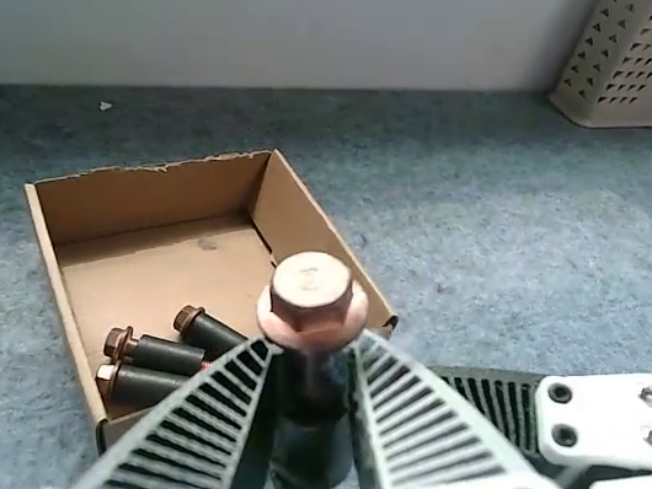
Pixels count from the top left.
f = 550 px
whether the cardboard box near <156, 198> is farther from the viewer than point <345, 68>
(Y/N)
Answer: N
